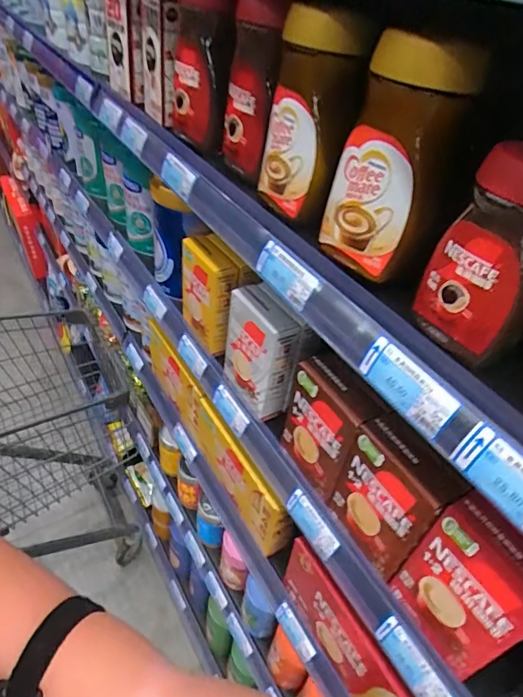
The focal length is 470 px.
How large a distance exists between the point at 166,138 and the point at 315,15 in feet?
1.023

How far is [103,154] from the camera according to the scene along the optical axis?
940 mm

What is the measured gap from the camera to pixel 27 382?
123.9cm

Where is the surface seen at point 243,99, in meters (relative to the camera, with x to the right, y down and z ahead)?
(-0.020, -0.271, 0.510)

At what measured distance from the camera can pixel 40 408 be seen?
51.15 inches

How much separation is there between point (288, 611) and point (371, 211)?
0.627m

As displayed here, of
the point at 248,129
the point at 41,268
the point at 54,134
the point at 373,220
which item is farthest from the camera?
the point at 41,268

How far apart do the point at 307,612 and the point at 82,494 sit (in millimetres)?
1079

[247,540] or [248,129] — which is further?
[247,540]

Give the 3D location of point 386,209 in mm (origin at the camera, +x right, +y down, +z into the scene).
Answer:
(98, -109, 366)

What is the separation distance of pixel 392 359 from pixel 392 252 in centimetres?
9.0

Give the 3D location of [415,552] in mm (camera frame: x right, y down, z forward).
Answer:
(144, 190, 436)

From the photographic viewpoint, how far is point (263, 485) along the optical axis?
26.94 inches

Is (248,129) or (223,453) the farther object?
(223,453)

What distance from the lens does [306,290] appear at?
43.1cm

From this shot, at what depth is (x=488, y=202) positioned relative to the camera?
29.1 centimetres

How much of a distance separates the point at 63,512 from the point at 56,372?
54.6 centimetres

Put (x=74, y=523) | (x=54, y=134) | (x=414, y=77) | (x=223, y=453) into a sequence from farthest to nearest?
(x=74, y=523) → (x=54, y=134) → (x=223, y=453) → (x=414, y=77)

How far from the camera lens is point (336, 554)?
0.532 m

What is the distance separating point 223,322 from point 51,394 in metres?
0.825

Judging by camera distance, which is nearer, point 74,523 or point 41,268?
point 74,523

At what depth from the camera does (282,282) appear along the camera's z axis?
0.459 m

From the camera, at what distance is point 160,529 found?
53.56 inches
